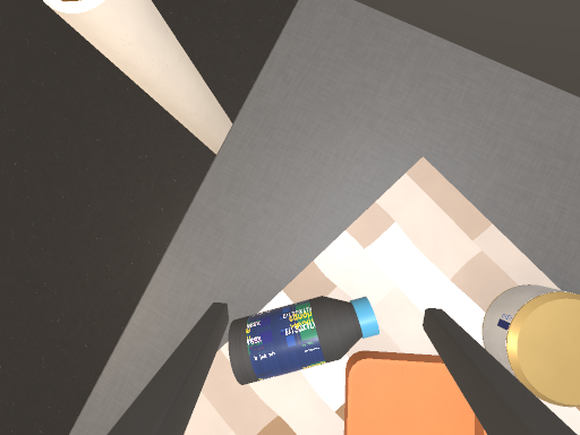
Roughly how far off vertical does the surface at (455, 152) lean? 90°.
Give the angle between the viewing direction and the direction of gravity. 4°.
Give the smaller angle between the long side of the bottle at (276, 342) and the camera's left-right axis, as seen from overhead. 16°.
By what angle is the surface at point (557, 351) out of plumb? 90°.
